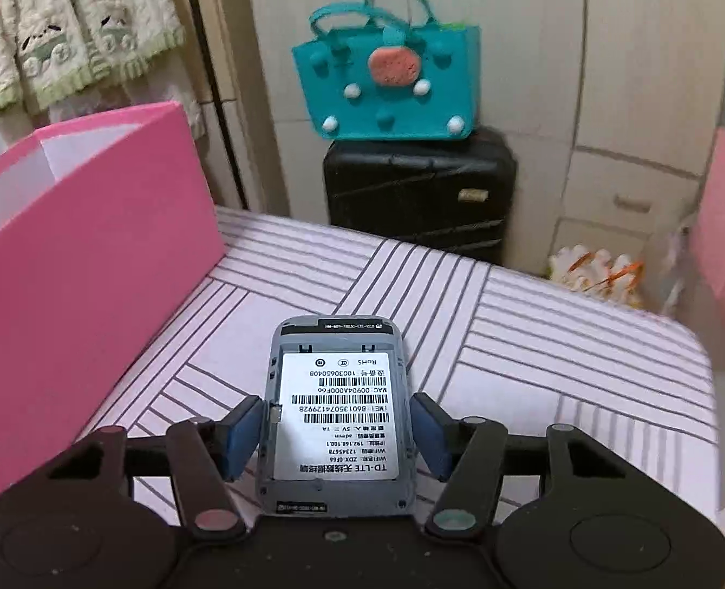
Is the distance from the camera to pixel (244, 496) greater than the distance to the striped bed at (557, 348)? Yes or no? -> no
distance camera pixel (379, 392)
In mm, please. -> 149 mm
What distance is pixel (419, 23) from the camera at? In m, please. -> 0.682 m
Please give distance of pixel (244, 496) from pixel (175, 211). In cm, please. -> 16.0 cm
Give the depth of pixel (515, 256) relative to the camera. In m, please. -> 1.006 m
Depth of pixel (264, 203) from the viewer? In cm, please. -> 127.4 cm
